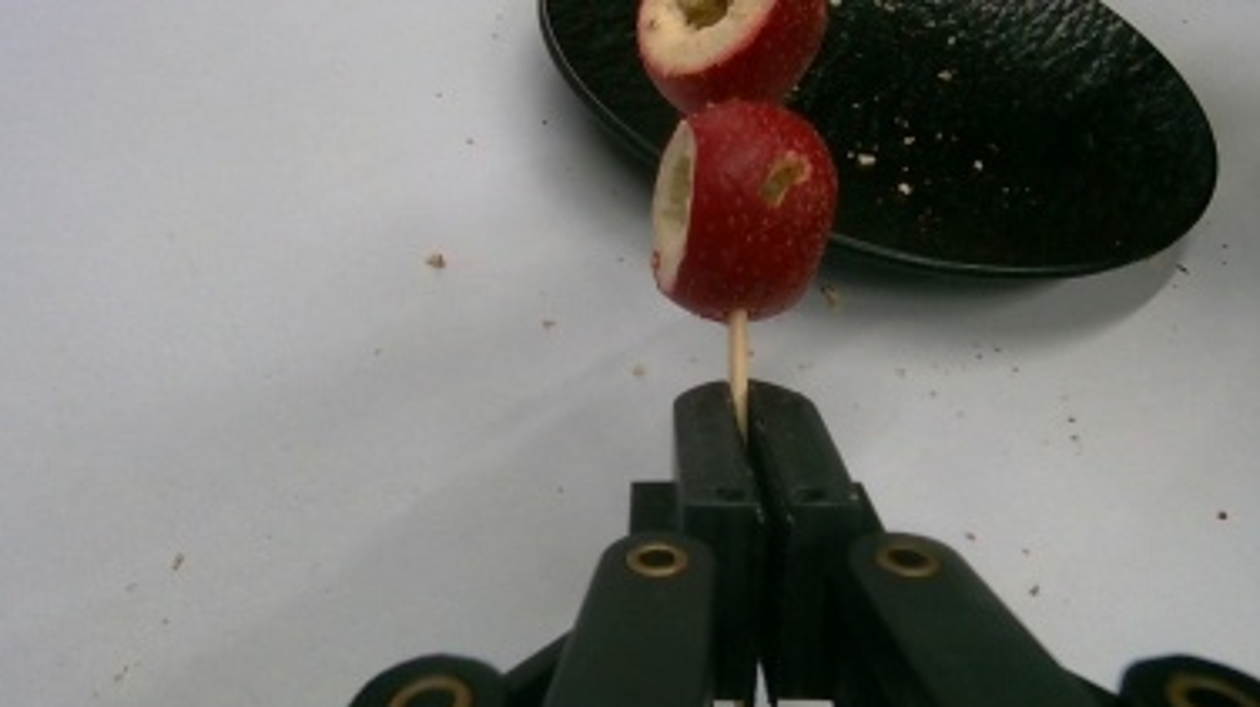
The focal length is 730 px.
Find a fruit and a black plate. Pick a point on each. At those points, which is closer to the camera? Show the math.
Fruit: pixel (745, 182), depth ~ 8.0 cm
Black plate: pixel (1006, 118), depth ~ 23.2 cm
Depths: 8.0 < 23.2
Closer to the camera: fruit
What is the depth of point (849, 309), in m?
0.184
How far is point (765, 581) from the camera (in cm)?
8.0
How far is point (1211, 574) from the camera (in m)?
0.153
